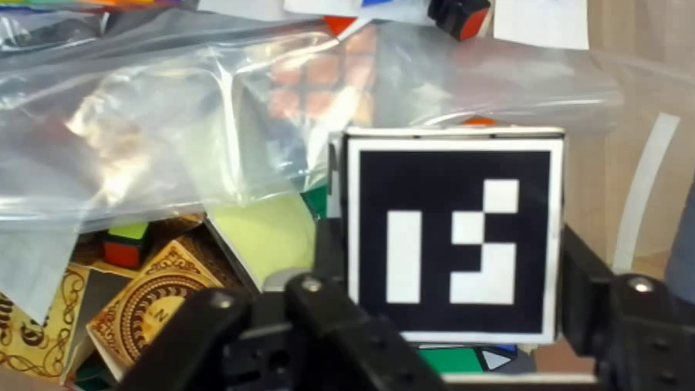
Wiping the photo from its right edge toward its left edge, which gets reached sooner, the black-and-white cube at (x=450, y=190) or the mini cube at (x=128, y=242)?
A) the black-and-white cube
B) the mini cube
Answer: A
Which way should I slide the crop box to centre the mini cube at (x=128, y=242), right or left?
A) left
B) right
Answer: A
